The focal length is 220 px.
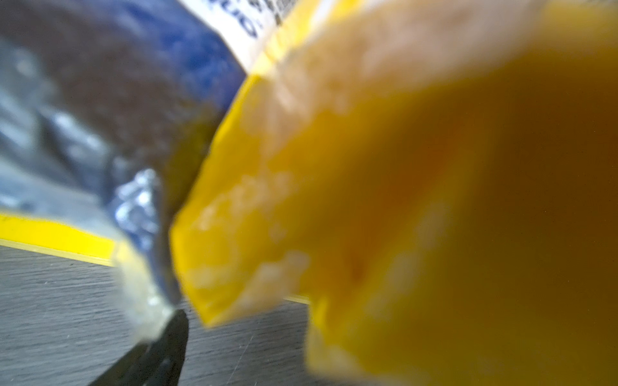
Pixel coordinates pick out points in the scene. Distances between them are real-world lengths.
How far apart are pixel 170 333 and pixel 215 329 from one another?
8.9 cm

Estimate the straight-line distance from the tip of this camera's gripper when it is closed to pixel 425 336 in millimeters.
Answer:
61

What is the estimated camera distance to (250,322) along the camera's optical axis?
0.159 metres

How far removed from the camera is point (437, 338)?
1.80 inches

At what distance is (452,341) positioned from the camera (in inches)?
1.81

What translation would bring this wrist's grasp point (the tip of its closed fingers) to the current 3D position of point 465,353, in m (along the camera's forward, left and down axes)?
(-0.048, -0.037, -0.019)

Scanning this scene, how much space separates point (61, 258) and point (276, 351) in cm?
18.1

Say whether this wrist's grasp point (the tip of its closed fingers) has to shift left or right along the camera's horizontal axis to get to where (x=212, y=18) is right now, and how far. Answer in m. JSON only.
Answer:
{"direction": "left", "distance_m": 0.017}

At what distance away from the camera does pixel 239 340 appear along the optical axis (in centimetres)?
15.1

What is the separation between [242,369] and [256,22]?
0.173 m

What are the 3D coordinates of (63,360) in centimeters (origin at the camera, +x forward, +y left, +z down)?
(13.3, 14.3, 9.6)

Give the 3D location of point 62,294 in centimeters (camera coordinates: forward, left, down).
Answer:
(15.5, 16.8, 6.7)

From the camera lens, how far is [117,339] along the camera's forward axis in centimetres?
14.3

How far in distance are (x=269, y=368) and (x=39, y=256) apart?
197mm

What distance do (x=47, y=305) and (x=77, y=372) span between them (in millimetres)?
54

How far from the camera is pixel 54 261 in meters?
0.168

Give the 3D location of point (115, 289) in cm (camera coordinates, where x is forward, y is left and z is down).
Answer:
(16.2, 13.5, 6.6)

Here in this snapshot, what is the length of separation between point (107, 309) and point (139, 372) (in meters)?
0.131

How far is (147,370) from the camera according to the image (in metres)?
0.065

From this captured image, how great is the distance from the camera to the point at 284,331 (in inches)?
6.19

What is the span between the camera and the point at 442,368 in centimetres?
6.8
